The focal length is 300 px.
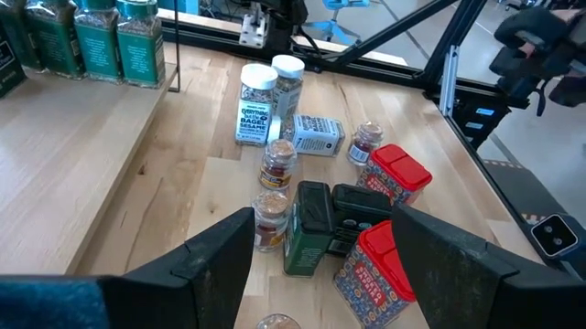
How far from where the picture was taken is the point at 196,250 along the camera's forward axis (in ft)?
0.230

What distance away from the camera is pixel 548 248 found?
0.384 m

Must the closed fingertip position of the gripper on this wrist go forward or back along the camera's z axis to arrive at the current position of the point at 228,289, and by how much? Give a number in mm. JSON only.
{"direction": "back", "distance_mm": 33}

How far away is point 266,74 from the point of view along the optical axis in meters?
0.369

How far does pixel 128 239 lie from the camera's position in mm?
290

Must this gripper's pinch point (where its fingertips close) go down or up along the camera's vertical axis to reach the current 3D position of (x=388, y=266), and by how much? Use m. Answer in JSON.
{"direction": "down", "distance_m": 0.060}

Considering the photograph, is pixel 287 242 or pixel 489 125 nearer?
pixel 287 242

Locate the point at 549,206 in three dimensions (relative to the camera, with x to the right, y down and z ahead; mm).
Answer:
(1568, 243, 1805)

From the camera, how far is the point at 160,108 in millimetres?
447

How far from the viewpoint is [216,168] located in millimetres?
383

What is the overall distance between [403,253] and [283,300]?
0.700 ft

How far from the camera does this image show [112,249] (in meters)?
0.280

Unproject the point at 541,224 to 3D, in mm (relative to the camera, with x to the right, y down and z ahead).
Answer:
(334, 77, 397)

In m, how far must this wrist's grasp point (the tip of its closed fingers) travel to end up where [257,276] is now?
0.209

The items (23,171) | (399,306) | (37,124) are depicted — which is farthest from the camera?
(37,124)

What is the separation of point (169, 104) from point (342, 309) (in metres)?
0.379

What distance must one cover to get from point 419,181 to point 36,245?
35.1 centimetres

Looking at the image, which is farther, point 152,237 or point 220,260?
point 152,237

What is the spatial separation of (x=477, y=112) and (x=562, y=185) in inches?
73.07

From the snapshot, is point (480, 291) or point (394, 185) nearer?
point (480, 291)

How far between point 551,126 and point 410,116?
2784 mm

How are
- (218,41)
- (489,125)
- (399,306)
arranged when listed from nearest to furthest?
(399,306) < (218,41) < (489,125)

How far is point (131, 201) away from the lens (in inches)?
12.65

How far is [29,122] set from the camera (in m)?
0.313

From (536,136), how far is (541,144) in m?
0.107

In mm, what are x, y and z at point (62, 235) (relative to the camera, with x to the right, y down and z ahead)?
(-186, 55, 236)

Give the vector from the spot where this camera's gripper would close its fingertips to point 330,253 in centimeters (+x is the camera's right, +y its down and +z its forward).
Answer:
(2.8, 7.5, 21.4)
